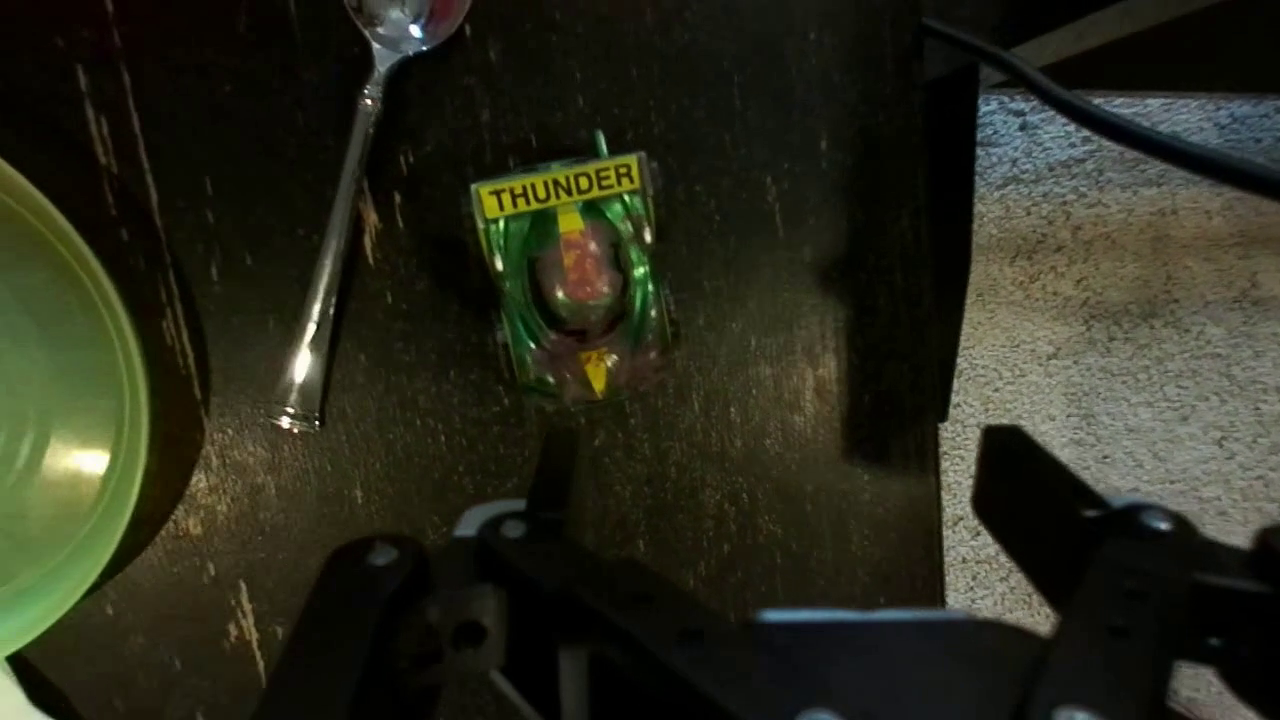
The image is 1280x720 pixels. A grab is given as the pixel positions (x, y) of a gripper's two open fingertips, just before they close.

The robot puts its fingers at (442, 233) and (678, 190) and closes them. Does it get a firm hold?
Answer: Yes

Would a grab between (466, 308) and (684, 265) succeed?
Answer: Yes

